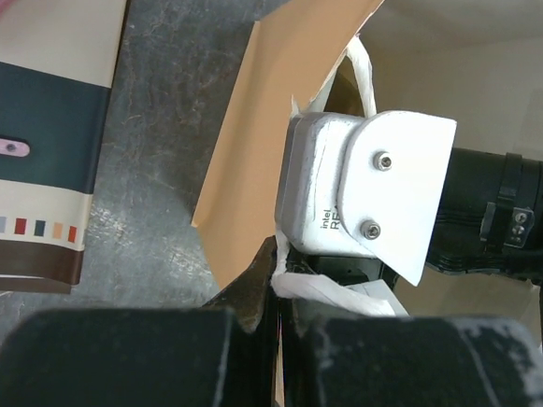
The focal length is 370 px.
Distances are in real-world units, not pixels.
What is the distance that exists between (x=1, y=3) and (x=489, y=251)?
1.169ft

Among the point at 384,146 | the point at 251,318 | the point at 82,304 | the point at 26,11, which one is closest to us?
the point at 251,318

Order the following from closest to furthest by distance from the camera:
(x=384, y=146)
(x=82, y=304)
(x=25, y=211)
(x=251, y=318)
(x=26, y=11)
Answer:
(x=251, y=318) < (x=384, y=146) < (x=26, y=11) < (x=25, y=211) < (x=82, y=304)

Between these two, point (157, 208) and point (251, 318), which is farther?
point (157, 208)

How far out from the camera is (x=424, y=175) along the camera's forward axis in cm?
10.5

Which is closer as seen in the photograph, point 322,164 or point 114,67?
point 322,164

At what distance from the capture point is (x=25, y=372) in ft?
0.10

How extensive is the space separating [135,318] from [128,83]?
32.9 cm

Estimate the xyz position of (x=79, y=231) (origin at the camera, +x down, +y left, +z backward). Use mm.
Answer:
(24, 167, -323)

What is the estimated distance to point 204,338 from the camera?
33 mm

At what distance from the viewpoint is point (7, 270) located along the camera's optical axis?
0.32 meters

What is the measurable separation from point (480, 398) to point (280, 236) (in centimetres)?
10.0

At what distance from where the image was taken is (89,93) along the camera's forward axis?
0.31 m

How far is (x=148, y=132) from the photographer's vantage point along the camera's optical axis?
1.104ft

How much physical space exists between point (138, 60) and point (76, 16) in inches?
2.15

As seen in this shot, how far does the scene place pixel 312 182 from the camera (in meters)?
0.10

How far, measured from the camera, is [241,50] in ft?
1.15

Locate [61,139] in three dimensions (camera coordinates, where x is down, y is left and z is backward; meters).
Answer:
(-0.054, 0.176, -0.310)

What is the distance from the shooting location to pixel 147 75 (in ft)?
1.07

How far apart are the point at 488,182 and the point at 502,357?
146 mm

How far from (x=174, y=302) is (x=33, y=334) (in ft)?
1.22

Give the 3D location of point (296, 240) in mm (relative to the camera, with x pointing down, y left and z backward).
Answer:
(11, -7, -108)

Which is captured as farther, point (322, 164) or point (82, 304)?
point (82, 304)
